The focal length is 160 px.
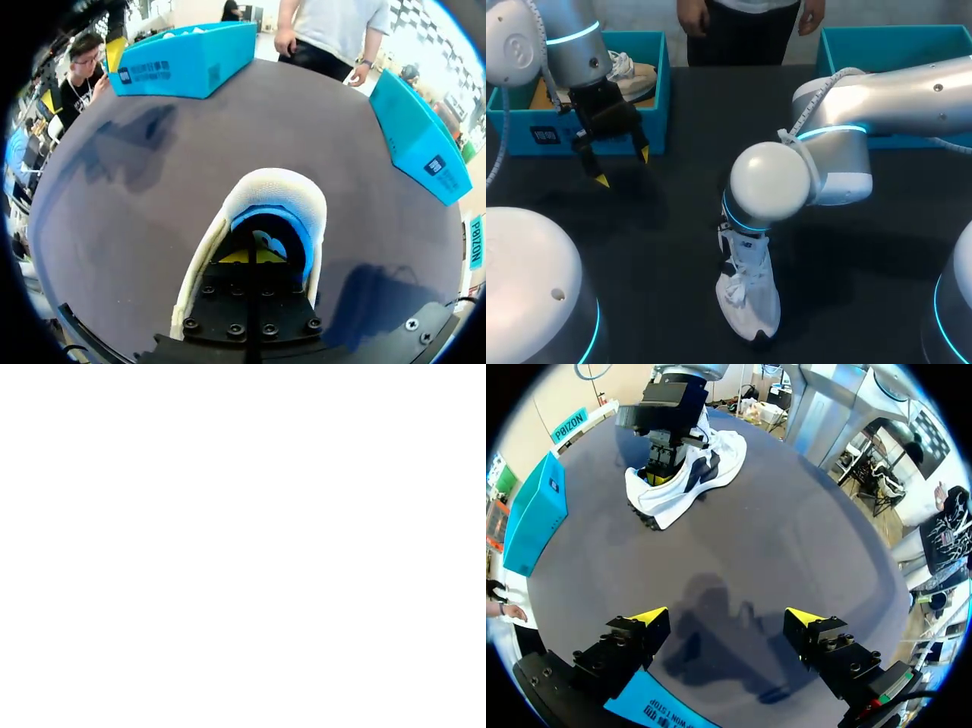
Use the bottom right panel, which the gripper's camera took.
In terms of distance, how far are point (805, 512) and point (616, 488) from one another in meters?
0.449

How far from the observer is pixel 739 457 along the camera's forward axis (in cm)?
29.1

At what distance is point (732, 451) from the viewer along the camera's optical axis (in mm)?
270

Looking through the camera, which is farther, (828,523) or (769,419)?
(769,419)

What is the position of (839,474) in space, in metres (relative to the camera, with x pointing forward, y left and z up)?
(1.490, -1.416, 0.941)

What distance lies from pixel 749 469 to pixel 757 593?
0.280m

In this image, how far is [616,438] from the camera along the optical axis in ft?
1.269

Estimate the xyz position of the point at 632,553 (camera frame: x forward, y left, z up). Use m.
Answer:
(0.261, 0.176, -0.006)

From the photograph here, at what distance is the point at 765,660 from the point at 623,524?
0.371 metres

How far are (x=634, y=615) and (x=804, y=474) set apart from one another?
498 millimetres

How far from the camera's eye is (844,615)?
0.249 metres

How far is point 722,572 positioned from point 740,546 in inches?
2.20

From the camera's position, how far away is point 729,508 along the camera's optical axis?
0.996ft

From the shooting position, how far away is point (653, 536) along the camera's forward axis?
0.275 metres

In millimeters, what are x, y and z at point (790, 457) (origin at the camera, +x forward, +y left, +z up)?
(378, -180, 263)

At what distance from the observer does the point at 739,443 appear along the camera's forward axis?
0.273 meters

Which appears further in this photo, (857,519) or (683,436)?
(857,519)

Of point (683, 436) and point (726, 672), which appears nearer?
point (683, 436)

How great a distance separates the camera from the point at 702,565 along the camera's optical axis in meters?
0.265

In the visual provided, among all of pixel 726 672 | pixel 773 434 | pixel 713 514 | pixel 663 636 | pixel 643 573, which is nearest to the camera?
pixel 663 636

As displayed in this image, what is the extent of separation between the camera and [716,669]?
209 millimetres

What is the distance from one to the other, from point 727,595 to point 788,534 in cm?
16.2

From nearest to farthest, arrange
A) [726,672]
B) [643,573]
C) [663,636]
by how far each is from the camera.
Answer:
1. [663,636]
2. [726,672]
3. [643,573]
